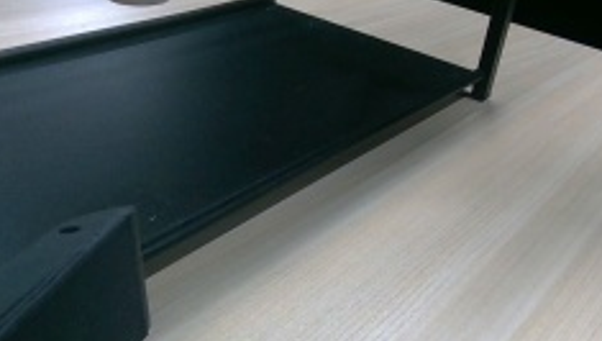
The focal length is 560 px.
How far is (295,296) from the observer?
0.195 metres

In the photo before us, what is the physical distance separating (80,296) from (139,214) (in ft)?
0.476

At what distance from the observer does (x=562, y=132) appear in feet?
1.035

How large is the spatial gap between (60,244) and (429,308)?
14.2cm

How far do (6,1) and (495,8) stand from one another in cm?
36.3

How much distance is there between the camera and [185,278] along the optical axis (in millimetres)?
201

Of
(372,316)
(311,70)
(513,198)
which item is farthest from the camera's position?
(311,70)

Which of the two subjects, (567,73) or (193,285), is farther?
(567,73)

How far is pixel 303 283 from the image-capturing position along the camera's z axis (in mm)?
200

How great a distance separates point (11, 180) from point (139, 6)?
0.900 feet

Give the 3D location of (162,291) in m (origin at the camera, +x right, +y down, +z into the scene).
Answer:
(-0.046, 0.041, 0.194)

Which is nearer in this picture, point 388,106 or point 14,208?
point 14,208

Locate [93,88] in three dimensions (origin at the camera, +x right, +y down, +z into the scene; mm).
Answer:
(-106, -42, 300)

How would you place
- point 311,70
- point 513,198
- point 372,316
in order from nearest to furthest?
point 372,316
point 513,198
point 311,70

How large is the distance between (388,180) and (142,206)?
0.110 metres

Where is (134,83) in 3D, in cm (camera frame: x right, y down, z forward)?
(-8.8, -4.6, 30.9)

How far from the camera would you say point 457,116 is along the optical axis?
32.2 cm

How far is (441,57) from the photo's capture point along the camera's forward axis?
16.13 inches

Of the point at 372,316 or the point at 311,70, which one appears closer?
the point at 372,316

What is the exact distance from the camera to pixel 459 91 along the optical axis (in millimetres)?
320

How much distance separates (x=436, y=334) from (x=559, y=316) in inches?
1.88

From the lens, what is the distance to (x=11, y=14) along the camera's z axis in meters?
0.429

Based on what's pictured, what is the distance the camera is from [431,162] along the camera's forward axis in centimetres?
27.6
